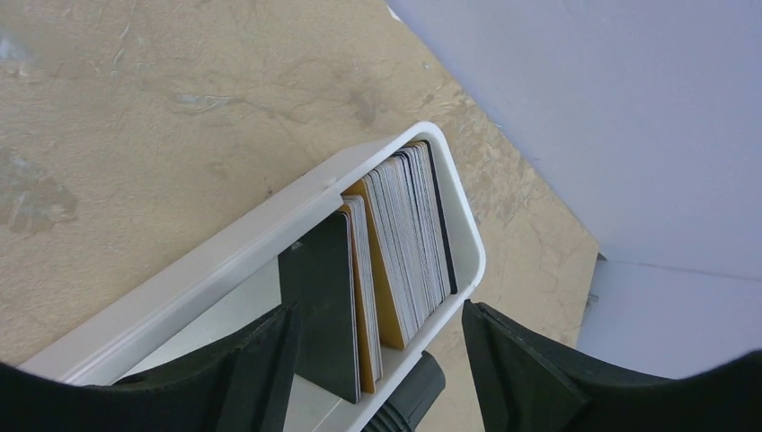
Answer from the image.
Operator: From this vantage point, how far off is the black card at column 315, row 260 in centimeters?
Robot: The camera is 17 centimeters from the black card at column 315, row 260.
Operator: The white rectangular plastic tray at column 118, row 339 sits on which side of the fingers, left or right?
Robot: Should be left.
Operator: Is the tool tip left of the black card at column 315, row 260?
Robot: no
